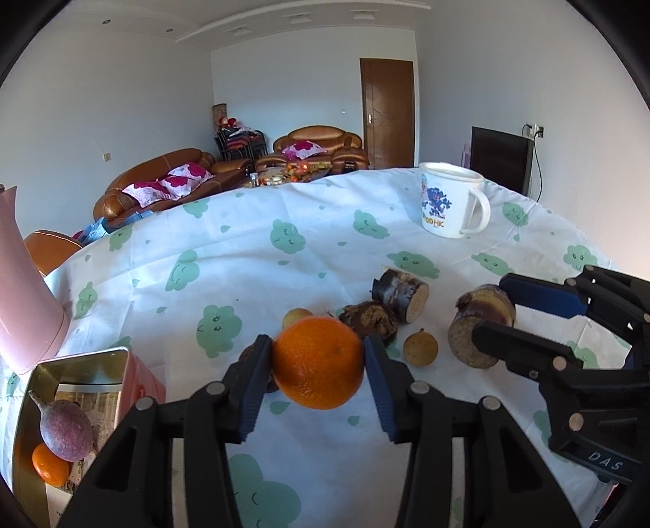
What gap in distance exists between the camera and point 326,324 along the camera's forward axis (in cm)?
11.5

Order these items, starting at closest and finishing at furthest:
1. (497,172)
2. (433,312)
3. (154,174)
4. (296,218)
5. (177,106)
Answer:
(433,312), (296,218), (497,172), (154,174), (177,106)

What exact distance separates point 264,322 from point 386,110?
4.313 metres

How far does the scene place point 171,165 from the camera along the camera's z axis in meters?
2.391

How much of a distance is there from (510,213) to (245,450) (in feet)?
1.544

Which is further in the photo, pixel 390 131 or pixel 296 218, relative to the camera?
pixel 390 131

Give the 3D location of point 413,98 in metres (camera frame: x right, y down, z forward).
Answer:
(1.575, -2.961, 3.076)

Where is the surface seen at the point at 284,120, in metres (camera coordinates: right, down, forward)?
(-0.559, -2.625, 3.521)

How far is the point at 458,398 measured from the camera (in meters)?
0.137

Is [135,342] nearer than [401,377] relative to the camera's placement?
No

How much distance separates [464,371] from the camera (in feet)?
0.502

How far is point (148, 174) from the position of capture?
208.0 cm

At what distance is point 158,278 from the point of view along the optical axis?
0.899 feet

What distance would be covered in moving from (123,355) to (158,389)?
3.6 cm

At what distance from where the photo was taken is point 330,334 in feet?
0.361

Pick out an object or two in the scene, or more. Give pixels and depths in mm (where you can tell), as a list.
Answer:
- open tin (77, 366)
- tabletop (284, 211): 344 mm
- white mug (451, 199): 286 mm
- small orange fruit (49, 463)
- purple fruit (65, 427)

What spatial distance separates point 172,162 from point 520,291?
332.6 centimetres

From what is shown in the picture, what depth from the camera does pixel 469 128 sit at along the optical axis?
1943 millimetres
